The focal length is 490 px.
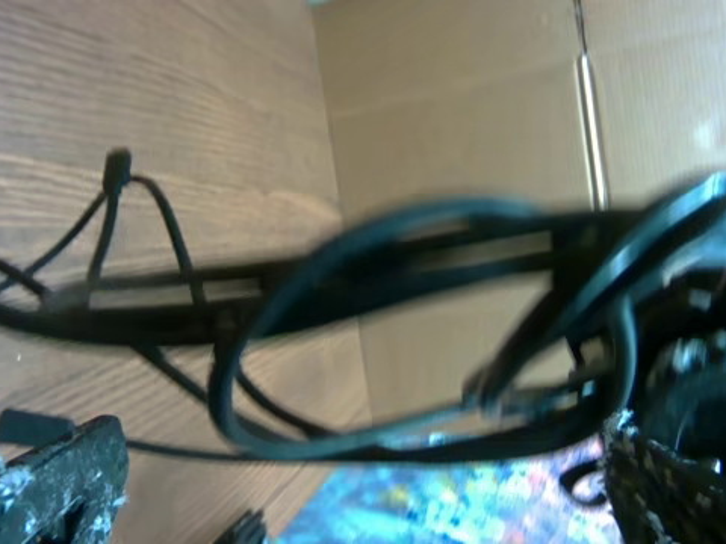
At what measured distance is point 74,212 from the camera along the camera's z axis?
1.281 ft

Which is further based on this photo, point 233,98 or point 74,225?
point 233,98

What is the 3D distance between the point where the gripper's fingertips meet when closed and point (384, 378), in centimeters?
82.2

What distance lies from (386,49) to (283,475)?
702 millimetres

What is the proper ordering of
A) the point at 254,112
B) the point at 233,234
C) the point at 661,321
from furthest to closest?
the point at 254,112, the point at 233,234, the point at 661,321

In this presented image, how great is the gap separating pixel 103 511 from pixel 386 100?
2.790ft

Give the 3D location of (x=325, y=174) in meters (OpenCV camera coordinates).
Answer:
(-0.064, -0.170, 0.857)

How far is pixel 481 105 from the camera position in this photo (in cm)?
80.4

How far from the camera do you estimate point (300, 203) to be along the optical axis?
756 millimetres

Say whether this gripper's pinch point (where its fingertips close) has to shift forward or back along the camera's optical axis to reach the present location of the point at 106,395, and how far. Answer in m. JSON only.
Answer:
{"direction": "forward", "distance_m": 0.301}

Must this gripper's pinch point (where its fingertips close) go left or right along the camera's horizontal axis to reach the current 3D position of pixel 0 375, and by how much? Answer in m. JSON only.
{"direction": "left", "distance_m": 0.239}

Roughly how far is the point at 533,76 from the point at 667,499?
0.809 m

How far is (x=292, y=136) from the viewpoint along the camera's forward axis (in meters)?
0.756

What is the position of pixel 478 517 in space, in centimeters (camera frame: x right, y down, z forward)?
(20.8, 44.0, 87.2)

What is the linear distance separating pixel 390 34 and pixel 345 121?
168mm

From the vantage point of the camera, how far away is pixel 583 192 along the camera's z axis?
29.83 inches

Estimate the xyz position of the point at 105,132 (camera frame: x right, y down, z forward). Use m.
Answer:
(-0.222, -0.121, 0.427)

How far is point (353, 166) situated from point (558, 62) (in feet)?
1.232

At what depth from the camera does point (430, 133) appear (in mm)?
837

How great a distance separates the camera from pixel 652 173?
2.363ft

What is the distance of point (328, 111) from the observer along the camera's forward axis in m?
0.900

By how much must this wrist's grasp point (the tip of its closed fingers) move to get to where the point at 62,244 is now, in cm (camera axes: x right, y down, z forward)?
(-23.0, -5.5, 28.2)

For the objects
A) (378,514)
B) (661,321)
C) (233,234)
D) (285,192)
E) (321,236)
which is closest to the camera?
(661,321)

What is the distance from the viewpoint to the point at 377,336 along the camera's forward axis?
897 millimetres

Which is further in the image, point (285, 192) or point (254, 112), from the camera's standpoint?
point (285, 192)

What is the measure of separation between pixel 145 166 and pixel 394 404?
0.610 m
